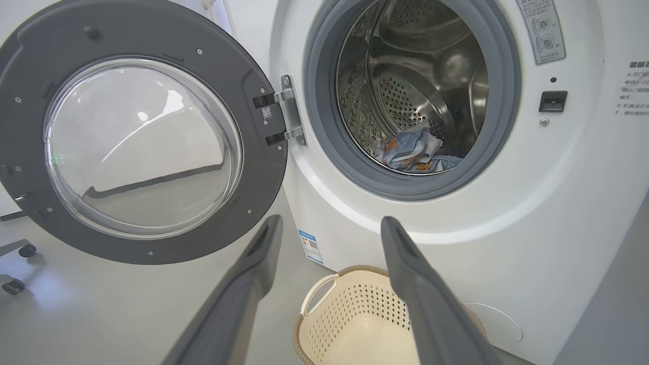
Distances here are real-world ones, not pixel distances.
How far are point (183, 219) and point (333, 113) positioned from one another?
0.349 metres

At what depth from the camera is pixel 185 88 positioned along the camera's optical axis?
0.369 metres

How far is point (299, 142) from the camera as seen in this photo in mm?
529

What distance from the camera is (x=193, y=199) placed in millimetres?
447

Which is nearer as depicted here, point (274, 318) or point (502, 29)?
point (502, 29)

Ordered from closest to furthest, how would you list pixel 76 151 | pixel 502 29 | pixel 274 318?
pixel 502 29 → pixel 76 151 → pixel 274 318

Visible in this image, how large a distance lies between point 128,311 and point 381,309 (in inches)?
26.89

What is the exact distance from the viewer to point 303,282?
67.1 cm

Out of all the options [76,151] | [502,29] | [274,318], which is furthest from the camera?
[274,318]

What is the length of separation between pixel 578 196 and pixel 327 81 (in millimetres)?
390

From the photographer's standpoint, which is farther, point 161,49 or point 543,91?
point 161,49

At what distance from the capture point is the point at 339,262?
62.9 centimetres

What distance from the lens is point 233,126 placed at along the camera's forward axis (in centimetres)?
43.6

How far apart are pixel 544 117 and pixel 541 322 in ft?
0.983

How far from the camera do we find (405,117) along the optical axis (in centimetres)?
67.1

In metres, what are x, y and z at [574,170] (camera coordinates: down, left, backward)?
(-0.012, -0.264, -0.250)

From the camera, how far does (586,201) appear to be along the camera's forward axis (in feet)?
0.826

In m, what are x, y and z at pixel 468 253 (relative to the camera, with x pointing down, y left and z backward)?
(0.111, -0.222, -0.378)

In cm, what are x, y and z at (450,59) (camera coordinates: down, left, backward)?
(-27.3, -28.1, -54.2)

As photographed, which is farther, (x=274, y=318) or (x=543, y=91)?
(x=274, y=318)

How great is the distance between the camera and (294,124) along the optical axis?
0.497 m

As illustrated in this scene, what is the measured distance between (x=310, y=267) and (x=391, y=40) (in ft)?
2.081

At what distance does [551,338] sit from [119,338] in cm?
88.8
